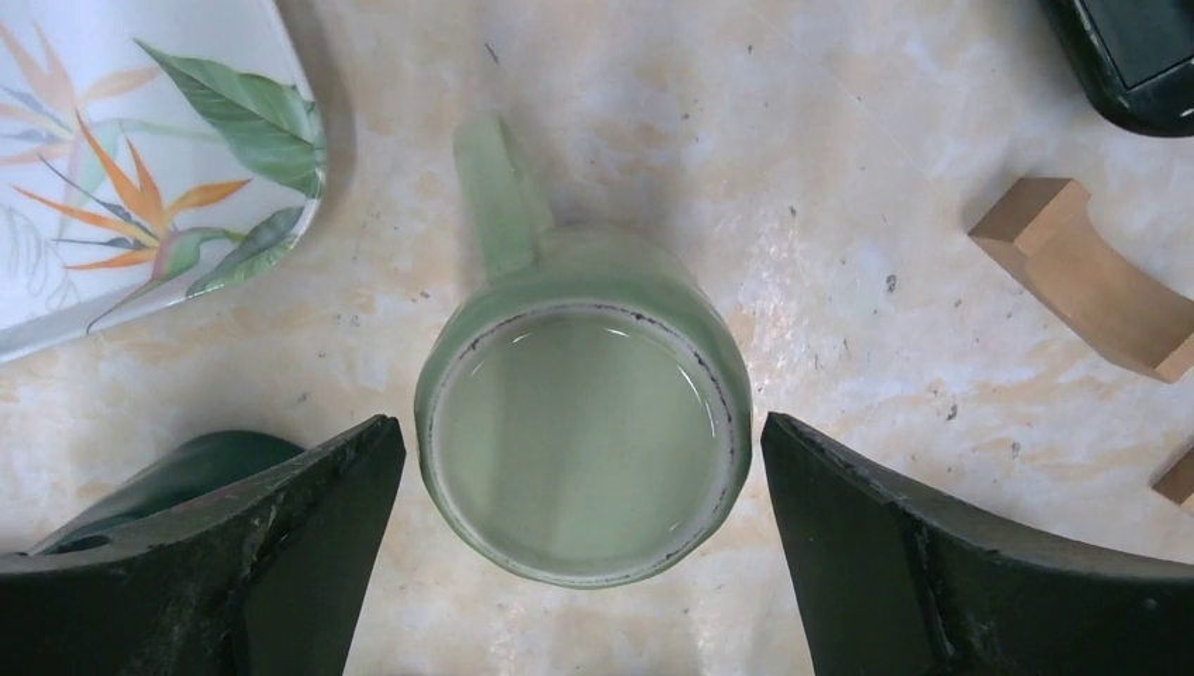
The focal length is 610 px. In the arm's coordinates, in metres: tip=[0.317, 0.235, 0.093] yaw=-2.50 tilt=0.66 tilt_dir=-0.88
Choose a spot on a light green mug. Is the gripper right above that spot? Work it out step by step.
Light green mug: pixel (582, 395)
Spot straight below the gripper: (581, 426)
Gap right in the picture: about 0.002 m
Gap up in the picture: about 0.012 m
Picture right, in the arm's axes = (cos(yaw), sin(yaw)) = (cos(-2.50), sin(-2.50)) = (-0.801, -0.598)
Picture up, in the arm's axes = (-sin(yaw), cos(yaw)) = (0.598, -0.801)
Move = gap right * picture right + gap up * picture up = 0.002 * (-0.801, -0.598) + 0.012 * (0.598, -0.801) = (0.006, -0.011) m
New position = tip + move = (0.317, 0.235) + (0.006, -0.011) = (0.323, 0.224) m
Length of the move = sqrt(0.006^2 + (-0.011)^2) = 0.013 m
Lined up (within 0.02 m)? 0.013 < 0.02, so yes
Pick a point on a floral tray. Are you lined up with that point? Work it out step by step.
Floral tray: pixel (164, 155)
Spot straight below the gripper: (581, 426)
Gap right in the picture: about -0.146 m
Gap up in the picture: about 0.069 m
Picture right, in the arm's axes = (cos(yaw), sin(yaw)) = (cos(-2.50), sin(-2.50)) = (-0.801, -0.598)
Picture up, in the arm's axes = (-sin(yaw), cos(yaw)) = (0.598, -0.801)
Move = gap right * picture right + gap up * picture up = -0.146 * (-0.801, -0.598) + 0.069 * (0.598, -0.801) = (0.158, 0.032) m
New position = tip + move = (0.317, 0.235) + (0.158, 0.032) = (0.475, 0.267) m
Length of the move = sqrt(0.158^2 + 0.032^2) = 0.161 m
Lined up (within 0.02 m)? 0.161 >= 0.02, so no
